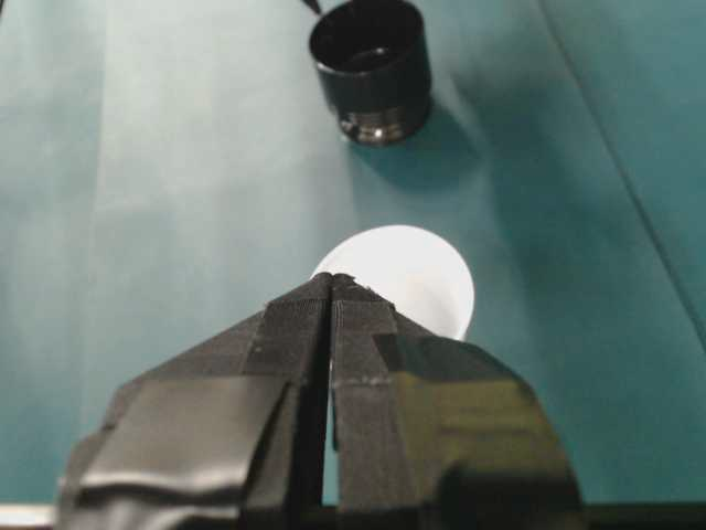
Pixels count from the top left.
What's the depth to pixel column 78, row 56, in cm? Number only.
57.4
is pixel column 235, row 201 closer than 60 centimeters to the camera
Yes.
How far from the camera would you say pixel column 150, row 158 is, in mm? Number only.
494
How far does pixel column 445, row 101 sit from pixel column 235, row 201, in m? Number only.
0.155
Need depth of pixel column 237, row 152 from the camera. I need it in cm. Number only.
47.8
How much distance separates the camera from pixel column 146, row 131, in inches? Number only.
20.0
